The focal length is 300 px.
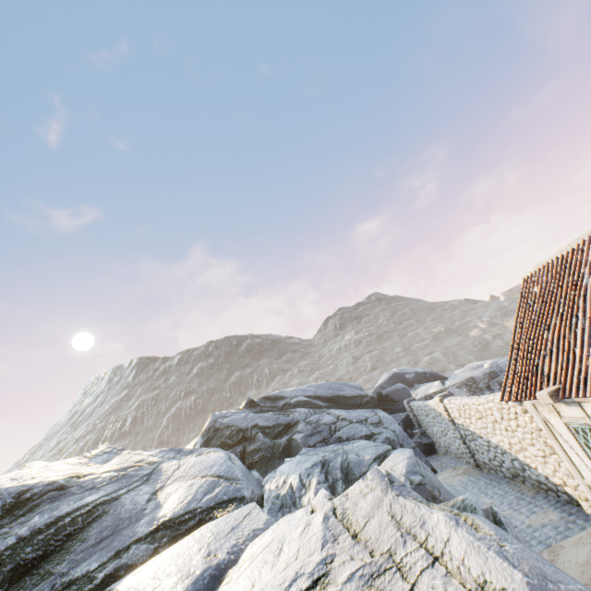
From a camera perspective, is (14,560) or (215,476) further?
(215,476)

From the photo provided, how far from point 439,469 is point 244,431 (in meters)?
10.6

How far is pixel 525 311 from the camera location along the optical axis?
354 inches

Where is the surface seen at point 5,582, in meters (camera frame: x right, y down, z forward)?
(-6.33, 6.25, 6.45)

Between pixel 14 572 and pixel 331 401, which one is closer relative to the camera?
pixel 14 572

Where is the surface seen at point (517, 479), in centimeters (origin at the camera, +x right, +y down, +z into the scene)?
(770, 639, 1024)

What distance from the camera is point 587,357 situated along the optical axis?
237 inches

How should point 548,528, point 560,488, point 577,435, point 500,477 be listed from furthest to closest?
point 500,477, point 560,488, point 548,528, point 577,435

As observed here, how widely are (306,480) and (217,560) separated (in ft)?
19.7

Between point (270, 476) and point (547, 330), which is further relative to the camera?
point (270, 476)

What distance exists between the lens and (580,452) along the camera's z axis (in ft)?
21.5

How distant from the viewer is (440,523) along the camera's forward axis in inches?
125

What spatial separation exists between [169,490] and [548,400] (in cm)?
1082

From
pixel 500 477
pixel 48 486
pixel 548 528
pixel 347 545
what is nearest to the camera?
pixel 347 545

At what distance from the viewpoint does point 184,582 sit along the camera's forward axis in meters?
4.89

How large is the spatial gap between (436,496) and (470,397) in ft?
14.8

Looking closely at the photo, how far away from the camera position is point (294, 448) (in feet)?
51.7

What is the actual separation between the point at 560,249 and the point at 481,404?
5721 mm

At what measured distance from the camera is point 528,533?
24.9ft

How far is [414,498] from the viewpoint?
3.98 metres

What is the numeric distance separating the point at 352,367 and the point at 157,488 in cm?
6759

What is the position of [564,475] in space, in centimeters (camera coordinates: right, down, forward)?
(687, 458, 754)

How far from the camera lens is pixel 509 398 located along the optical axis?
820cm
